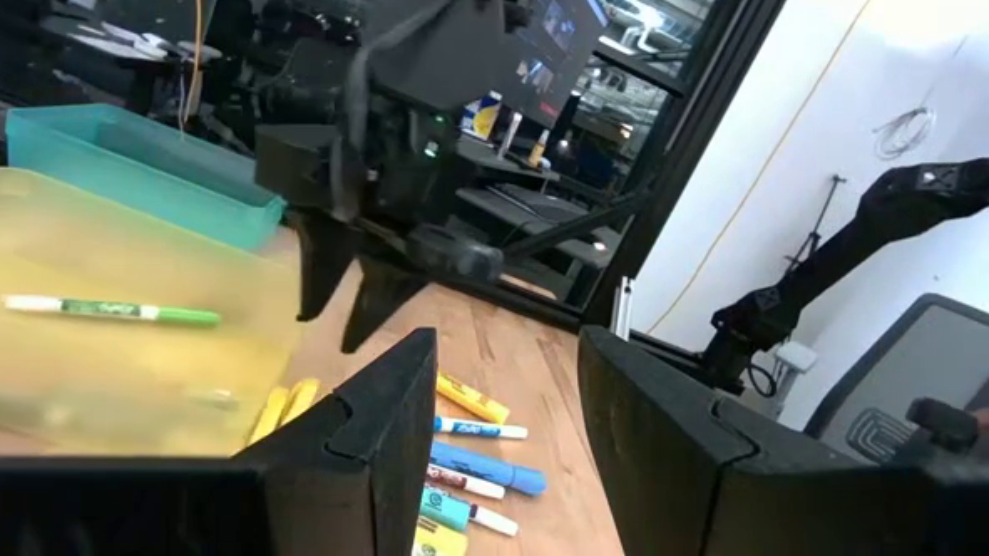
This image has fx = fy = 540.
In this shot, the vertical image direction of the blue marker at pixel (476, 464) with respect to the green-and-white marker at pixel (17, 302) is down.
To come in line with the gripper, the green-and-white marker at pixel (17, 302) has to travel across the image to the right.
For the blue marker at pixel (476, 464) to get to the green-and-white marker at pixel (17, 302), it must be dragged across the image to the left.
